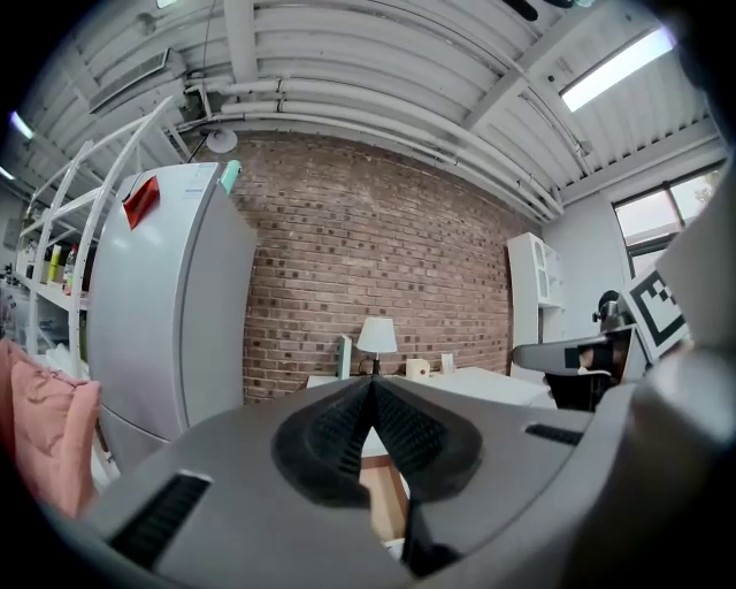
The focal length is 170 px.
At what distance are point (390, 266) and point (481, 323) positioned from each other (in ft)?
2.95

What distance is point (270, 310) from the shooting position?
87.0 centimetres

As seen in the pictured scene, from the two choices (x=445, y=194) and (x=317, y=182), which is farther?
(x=445, y=194)

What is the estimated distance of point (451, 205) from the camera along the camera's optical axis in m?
1.32

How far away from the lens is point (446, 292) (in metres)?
1.19

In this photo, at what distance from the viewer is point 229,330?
612 mm

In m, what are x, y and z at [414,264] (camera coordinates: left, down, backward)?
(-0.307, -0.198, -1.145)

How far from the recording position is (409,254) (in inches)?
44.97

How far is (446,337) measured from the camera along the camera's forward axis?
1152 millimetres

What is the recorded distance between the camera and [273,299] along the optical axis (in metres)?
0.88

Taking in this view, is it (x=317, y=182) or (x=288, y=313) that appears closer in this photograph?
(x=288, y=313)

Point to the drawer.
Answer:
(382,481)

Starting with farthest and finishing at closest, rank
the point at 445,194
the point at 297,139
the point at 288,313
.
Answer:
the point at 445,194
the point at 297,139
the point at 288,313

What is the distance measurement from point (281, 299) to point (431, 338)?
97.4cm

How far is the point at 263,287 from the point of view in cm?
87.3

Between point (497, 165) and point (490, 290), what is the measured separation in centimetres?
121.8

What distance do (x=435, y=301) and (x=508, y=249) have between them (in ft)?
3.44

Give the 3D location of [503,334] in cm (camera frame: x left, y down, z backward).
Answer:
(-121.8, 37.4, -133.1)
